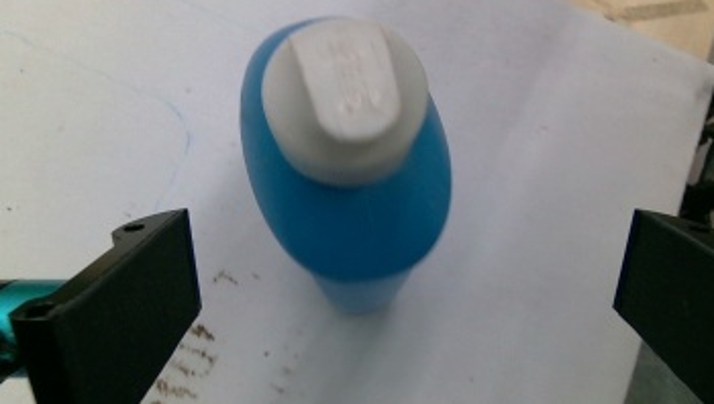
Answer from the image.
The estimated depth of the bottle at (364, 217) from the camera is 3.9 inches.
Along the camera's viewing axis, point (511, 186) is 11.0 inches out.
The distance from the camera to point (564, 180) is 11.0 inches.
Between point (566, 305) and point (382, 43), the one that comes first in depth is point (382, 43).
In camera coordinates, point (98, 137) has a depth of 11.2 inches.
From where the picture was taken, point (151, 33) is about 11.9 inches away.
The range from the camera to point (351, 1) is 12.3 inches.
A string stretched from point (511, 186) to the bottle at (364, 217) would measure 8.1 inches.
